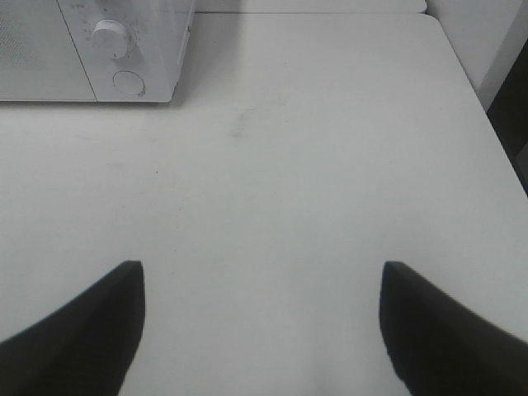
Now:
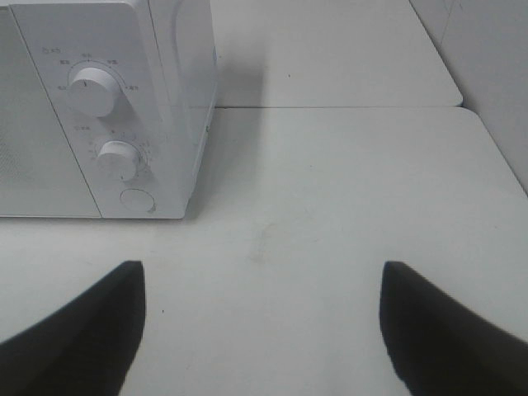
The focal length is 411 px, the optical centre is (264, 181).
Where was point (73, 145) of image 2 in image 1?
[69, 24]
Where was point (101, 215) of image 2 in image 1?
[96, 99]
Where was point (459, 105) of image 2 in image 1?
[423, 11]
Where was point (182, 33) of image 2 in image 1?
out of view
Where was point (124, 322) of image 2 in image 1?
on the gripper
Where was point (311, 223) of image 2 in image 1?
[284, 108]
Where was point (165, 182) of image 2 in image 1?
[153, 64]
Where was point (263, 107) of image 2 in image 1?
[242, 13]
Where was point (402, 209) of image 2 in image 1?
[363, 97]
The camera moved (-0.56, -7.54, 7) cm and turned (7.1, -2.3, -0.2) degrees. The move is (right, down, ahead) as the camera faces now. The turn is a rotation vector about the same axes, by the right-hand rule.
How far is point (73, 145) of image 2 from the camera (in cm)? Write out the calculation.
Same point in image 1: (69, 24)
Lens distortion: small
Without the rotation = (69, 24) rotated by (-7.1, 2.3, 0.2) degrees = (96, 82)
Disparity in y = 82 - 145 = -63 px
Pixels from centre = 82 - 181 = -99 px
Depth = (focal length * move down - pixels from centre * move ahead) / disparity = (411 * (-7.54) - (-99) * 7) / (-63) = (-3098.94 - (-693)) / (-63) = -2405.94 / (-63) = 38.2 cm
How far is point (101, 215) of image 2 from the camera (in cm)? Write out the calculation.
Same point in image 1: (96, 99)
Lens distortion: small
Without the rotation = (96, 99) rotated by (-7.1, 2.3, 0.2) degrees = (118, 151)
Disparity in y = 151 - 215 = -64 px
Pixels from centre = 151 - 181 = -30 px
Depth = (focal length * move down - pixels from centre * move ahead) / disparity = (411 * (-7.54) - (-30) * 7) / (-64) = (-3098.94 - (-210)) / (-64) = -2888.94 / (-64) = 45.1 cm
